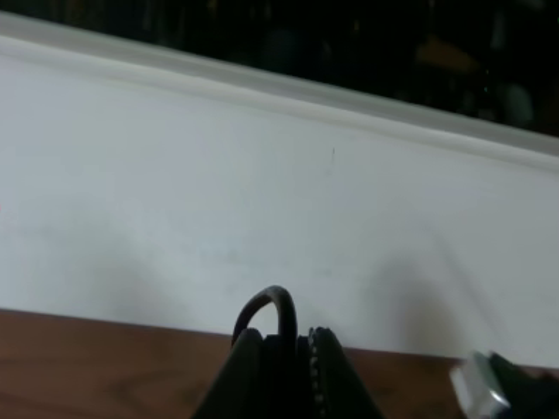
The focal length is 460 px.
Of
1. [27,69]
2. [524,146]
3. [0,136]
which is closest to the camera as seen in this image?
[27,69]

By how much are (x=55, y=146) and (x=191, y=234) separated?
18.2cm

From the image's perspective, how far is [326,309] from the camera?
2.163 feet

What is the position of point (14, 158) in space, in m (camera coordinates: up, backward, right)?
(0.056, -0.500, -0.287)

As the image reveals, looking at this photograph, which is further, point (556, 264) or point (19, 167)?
point (556, 264)

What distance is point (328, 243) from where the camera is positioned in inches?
23.26

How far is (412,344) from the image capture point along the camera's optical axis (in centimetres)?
71.7

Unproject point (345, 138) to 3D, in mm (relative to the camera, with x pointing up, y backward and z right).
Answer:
(79, -508, 73)

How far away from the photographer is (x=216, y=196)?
541 mm

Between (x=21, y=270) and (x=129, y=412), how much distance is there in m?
0.224

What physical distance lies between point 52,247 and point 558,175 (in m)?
0.630

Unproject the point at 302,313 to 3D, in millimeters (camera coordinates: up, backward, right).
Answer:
(-149, -662, 34)

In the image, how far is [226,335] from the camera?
67.7cm

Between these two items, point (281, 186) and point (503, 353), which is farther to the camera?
point (503, 353)

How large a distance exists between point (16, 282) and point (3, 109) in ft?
0.800

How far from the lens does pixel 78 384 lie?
56.6cm

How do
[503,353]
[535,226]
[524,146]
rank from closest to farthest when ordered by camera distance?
[524,146], [535,226], [503,353]

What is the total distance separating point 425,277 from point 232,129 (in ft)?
1.120

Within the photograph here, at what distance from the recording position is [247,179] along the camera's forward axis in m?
0.531

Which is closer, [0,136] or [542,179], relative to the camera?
[0,136]

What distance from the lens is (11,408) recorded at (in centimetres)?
52.6

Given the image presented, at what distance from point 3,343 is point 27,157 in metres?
0.251

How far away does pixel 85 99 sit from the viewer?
46.8 cm
